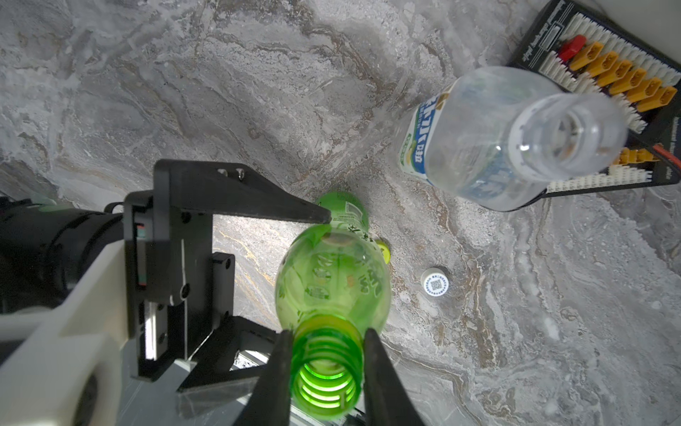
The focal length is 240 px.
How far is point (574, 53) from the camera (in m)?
0.217
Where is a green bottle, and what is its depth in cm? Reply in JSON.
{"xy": [332, 329], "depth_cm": 8.9}
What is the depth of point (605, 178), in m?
0.252
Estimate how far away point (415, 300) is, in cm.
30.9
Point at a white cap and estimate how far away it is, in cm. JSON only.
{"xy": [433, 278], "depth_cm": 28.8}
